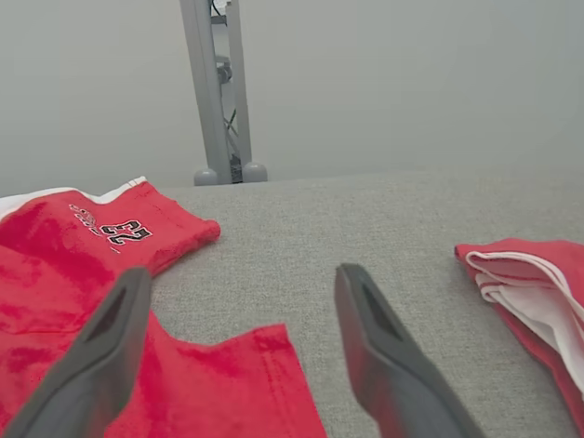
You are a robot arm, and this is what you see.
> Depth of the surface at <174, 341> from the viewer? In metres, please.
0.24 meters
> Camera-to-surface at <214, 248> range? In metres, please.
0.33 meters
> need distance the surface at <214, 248> to the surface at <294, 53>
In metres, please.
0.39 meters
